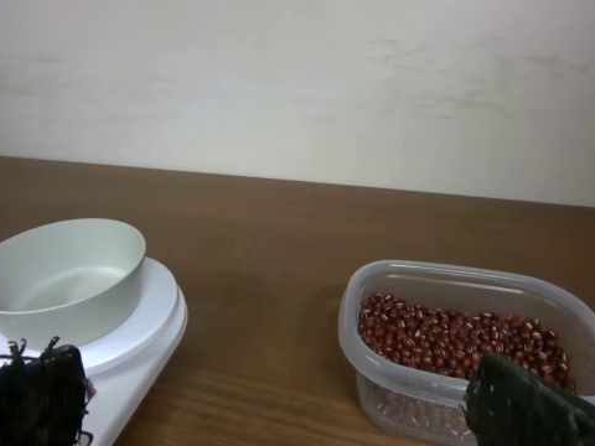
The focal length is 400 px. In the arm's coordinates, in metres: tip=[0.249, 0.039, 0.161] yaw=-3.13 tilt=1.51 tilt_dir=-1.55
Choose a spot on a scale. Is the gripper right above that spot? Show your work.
Scale: at (125, 341)
Going straight down, the gripper lands: below the picture
Error right in the picture ≈ -0.114 m
Error up in the picture ≈ 0.143 m
Picture right, in the arm's axes = (cos(yaw), sin(yaw)) = (cos(-3.13), sin(-3.13)) = (-1.000, -0.012)
Picture up, in the arm's axes = (-sin(yaw), cos(yaw)) = (0.012, -1.000)
Move = error right × picture right + error up × picture up = -0.114 × (-1.000, -0.012) + 0.143 × (0.012, -1.000) = (0.116, -0.142) m
Goal = tip + move = (0.249, 0.039) + (0.116, -0.142) = (0.365, -0.103) m
Length of the move = √(0.116² + (-0.142)²) = 0.183 m
Lined up (within 0.02 m)? 0.183 ≥ 0.02, so no
